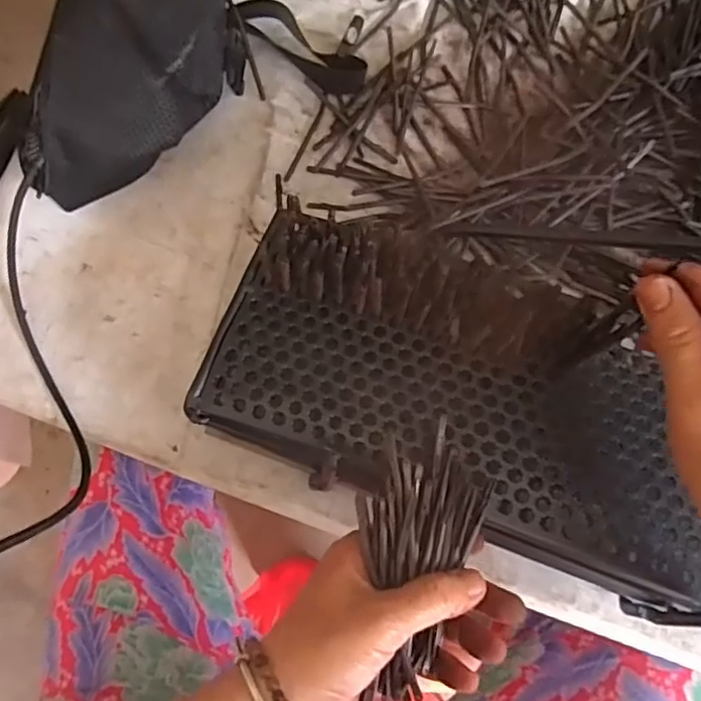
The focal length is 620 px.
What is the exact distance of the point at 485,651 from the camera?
11.95 inches

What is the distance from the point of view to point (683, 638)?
0.41 m

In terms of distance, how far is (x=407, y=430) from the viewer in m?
0.34

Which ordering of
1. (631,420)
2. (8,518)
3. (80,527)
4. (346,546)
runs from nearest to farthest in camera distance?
(346,546)
(631,420)
(80,527)
(8,518)

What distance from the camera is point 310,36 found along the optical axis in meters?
0.51

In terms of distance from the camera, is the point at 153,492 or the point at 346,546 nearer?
the point at 346,546

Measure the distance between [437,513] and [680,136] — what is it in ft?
1.16

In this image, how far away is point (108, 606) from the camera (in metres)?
0.44

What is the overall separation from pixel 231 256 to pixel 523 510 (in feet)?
0.86

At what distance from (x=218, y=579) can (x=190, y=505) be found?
0.06 meters

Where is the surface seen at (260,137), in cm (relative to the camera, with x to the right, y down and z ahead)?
(-7.3, -16.8, 48.4)

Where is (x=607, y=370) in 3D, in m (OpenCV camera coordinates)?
(0.143, 0.011, 0.364)

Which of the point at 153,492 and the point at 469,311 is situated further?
the point at 153,492

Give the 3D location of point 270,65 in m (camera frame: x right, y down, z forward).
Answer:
(-0.067, -0.231, 0.499)

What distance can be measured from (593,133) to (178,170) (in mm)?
321

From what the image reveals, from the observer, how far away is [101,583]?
1.473ft

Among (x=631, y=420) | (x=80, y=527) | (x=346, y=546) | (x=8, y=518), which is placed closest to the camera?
(x=346, y=546)

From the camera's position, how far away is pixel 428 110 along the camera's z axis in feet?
1.66

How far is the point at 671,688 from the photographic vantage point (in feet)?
1.50

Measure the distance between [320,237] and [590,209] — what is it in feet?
0.80

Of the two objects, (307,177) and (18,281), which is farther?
(307,177)

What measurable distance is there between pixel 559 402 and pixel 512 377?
2.8 cm

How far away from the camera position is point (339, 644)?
27.6cm
